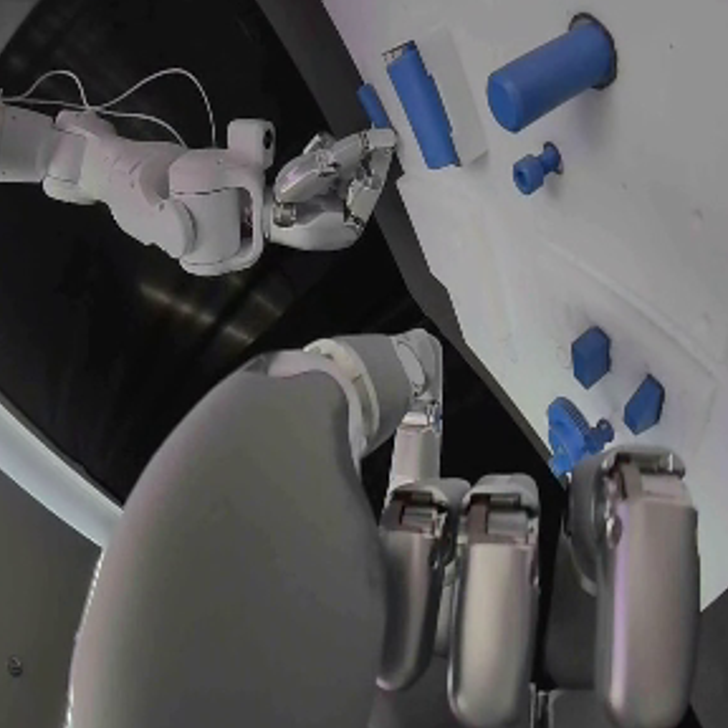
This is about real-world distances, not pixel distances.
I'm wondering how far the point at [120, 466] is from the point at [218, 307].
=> 85.7 cm
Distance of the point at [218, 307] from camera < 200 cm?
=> Yes
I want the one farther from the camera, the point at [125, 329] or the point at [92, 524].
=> The point at [92, 524]
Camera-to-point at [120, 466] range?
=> 129.7 cm
